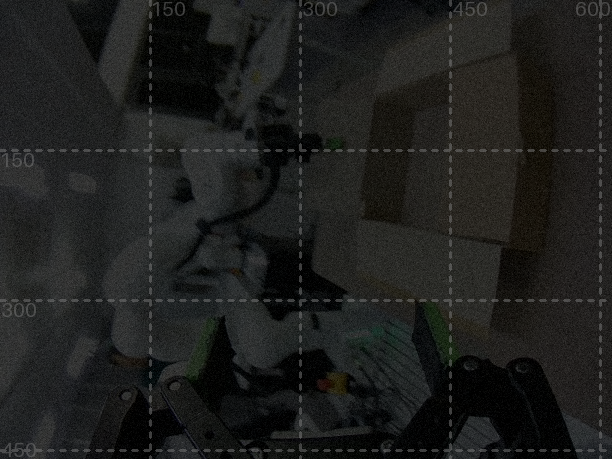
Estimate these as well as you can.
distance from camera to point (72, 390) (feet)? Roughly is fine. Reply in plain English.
Along the camera's viewing axis, point (72, 390) is 10ft out.
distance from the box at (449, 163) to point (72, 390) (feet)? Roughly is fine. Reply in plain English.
The distance from the box at (449, 163) to point (72, 390) is 15ft.
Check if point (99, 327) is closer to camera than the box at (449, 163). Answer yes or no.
No.
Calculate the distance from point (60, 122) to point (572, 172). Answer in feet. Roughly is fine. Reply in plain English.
The real-world distance between point (60, 122) and point (572, 172) is approximately 12ft.
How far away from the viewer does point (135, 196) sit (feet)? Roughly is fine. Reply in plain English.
Seen from the camera, point (135, 196) lies at a depth of 18ft.
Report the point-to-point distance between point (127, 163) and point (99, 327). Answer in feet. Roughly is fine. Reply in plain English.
The estimated distance from point (99, 327) to point (127, 163) is 9ft.
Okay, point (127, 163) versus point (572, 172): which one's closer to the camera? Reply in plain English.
Point (127, 163) and point (572, 172) differ in depth, and the closer of them is point (572, 172).
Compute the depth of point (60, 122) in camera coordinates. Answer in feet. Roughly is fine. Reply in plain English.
Point (60, 122) sits 9ft from the camera.
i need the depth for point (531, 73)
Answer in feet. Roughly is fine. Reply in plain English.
From the viewpoint of this photo, point (531, 73) is 1ft away.
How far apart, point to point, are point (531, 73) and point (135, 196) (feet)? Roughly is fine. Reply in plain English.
In the real scene, point (531, 73) and point (135, 196) are separated by 20ft, point to point.
